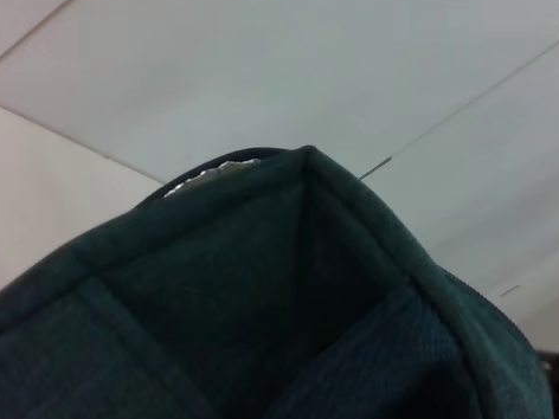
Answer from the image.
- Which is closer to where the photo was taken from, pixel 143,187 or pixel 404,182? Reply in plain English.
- The nearer one is pixel 143,187.
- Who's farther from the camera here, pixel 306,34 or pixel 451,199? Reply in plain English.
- Pixel 451,199 is the farther one.
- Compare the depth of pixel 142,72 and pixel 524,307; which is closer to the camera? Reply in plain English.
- Pixel 142,72.
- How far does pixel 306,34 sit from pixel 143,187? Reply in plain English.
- The distance is about 17.3cm.
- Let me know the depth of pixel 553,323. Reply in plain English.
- Somewhere near 151.6cm.
